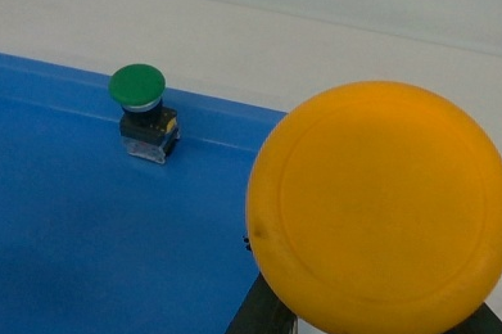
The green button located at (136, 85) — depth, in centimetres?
Its depth is about 34.6cm.
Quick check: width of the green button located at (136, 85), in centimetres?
Looks like 3.7cm.
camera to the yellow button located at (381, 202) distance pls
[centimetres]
It's 6.9cm away.
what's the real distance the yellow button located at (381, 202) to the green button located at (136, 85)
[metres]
0.309m
